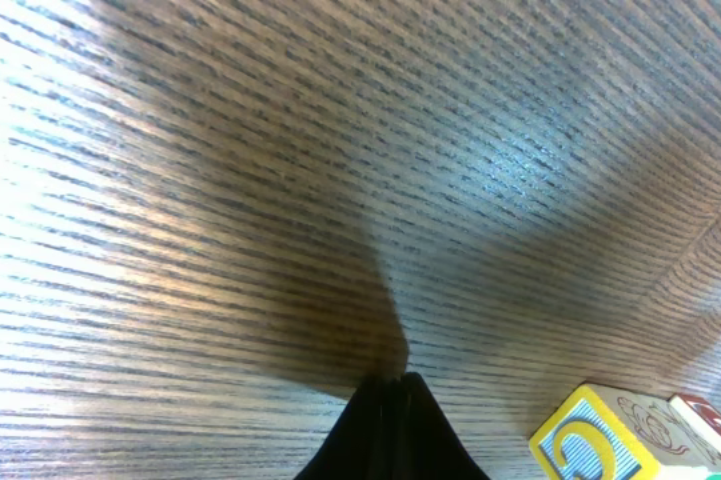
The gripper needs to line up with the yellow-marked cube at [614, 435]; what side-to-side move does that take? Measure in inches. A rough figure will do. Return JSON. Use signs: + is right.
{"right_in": 2}
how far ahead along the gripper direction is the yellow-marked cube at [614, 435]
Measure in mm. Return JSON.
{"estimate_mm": 10}
